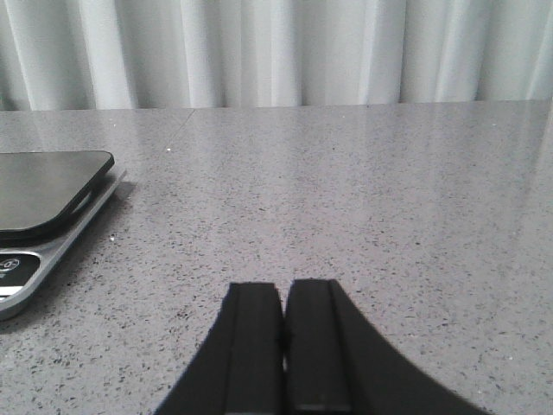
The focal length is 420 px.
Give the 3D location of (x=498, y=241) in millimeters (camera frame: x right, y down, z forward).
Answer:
(160, 31, 305)

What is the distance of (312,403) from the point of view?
7.2 cm

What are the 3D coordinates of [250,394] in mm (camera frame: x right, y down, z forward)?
(-4, 32, 71)

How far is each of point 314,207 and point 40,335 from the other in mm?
215

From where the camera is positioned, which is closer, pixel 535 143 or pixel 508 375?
pixel 508 375

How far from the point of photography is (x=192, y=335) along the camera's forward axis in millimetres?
230

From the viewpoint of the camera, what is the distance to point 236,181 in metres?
0.412

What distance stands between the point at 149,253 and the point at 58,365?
0.330 feet

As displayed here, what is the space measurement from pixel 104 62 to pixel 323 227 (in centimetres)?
50.6

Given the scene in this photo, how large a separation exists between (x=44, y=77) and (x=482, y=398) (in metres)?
0.726

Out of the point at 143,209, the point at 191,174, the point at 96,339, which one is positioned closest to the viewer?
the point at 96,339

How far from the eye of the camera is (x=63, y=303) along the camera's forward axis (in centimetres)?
25.7

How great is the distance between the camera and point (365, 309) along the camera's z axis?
0.800 feet

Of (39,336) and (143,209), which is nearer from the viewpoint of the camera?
(39,336)

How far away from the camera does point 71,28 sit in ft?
2.212

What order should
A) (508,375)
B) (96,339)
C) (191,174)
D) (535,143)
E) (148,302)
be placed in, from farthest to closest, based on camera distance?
(535,143)
(191,174)
(148,302)
(96,339)
(508,375)

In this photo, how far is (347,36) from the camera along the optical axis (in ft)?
2.135

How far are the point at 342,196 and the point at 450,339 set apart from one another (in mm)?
173

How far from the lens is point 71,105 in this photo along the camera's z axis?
0.714 metres

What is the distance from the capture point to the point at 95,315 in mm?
246

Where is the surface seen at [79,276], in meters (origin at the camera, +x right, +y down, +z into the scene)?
(-0.127, 0.051, 0.280)

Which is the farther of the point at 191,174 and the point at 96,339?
the point at 191,174

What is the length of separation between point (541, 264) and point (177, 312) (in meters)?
0.233
